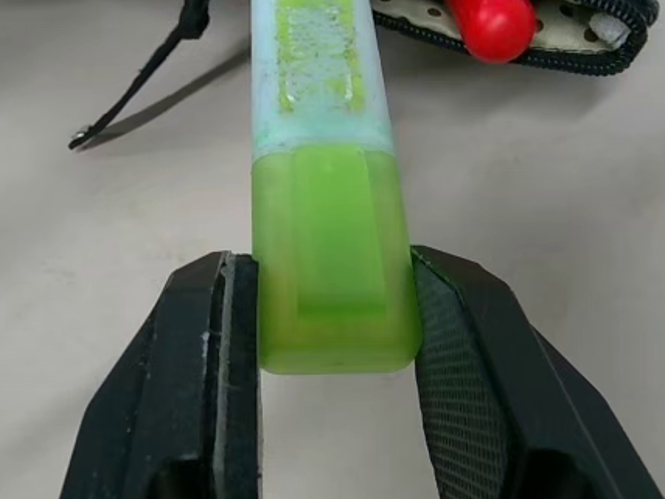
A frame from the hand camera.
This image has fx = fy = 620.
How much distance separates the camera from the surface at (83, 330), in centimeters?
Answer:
17.0 centimeters or so.
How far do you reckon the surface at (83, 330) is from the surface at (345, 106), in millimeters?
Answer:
~110 millimeters
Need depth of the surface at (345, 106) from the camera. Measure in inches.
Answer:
It's 4.1 inches away.
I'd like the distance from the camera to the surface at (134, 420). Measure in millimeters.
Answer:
Roughly 60 millimeters from the viewpoint.
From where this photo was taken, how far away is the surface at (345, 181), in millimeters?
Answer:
96 millimeters from the camera.
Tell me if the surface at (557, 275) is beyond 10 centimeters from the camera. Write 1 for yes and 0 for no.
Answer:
1
